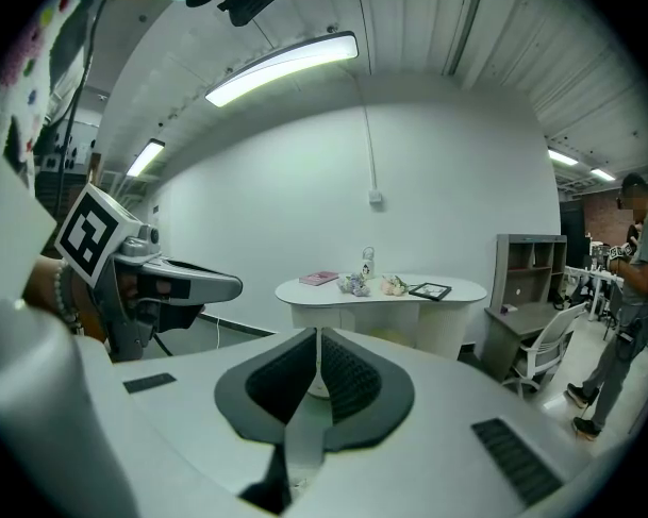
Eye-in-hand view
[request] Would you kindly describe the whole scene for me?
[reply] This is a wide-angle indoor view of a room with a plain pale wall and bright ceiling lights, with dark gripper fingers in the foreground. A white table with rounded ends holds several small items, and a grey desk with shelves and a light-coloured office chair stand to its right. A second gripper-like device with a black-and-white square marker is on the left, and a person is standing at the far right.
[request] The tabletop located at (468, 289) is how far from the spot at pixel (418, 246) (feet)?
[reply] Close to 1.6 feet.
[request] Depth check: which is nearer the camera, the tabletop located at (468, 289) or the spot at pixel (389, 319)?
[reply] Looks like the tabletop located at (468, 289).
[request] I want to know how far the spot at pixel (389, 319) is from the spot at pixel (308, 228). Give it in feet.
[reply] The distance is about 3.3 feet.
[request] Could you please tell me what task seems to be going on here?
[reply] Someone seems to be using a hand-held gripper near a white table with a few small items on it, though the exact task isn't clear.
